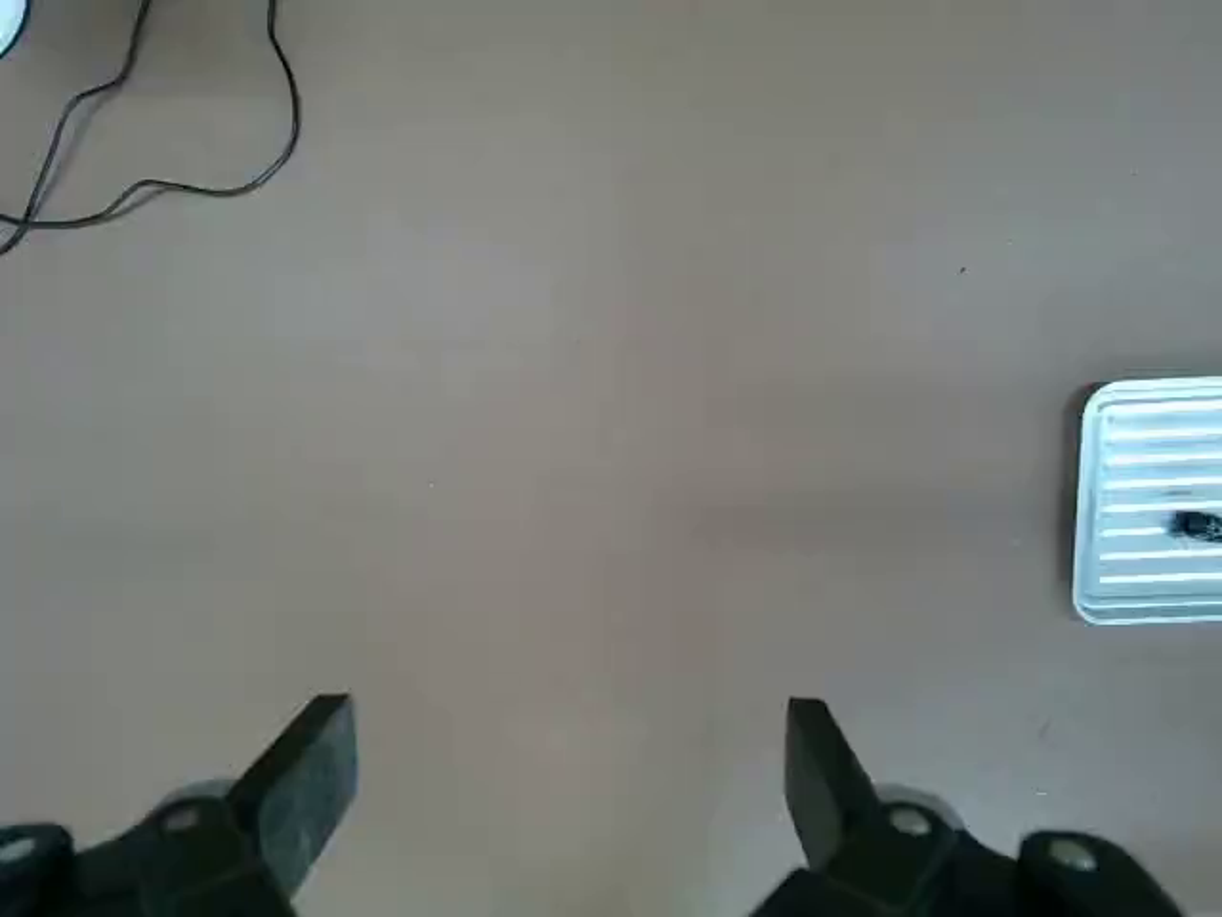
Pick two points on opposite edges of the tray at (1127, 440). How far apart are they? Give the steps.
Actual span ≈ 19.9 cm
Edge pixels: (1145, 379), (1145, 623)
Span in the image = 623 − 379 = 244 px
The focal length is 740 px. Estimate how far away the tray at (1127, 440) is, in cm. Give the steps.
Distance from the camera = focal length × actual span / span in the image = 740 × 19.9 / 244 = 60.4 cm
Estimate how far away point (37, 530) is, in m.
0.63
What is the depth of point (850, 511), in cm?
60.2
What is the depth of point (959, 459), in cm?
59.2
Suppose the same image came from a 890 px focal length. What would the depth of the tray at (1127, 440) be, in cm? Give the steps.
Distance from the camera = focal length × actual span / span in the image = 890 × 19.9 / 244 = 72.6 cm
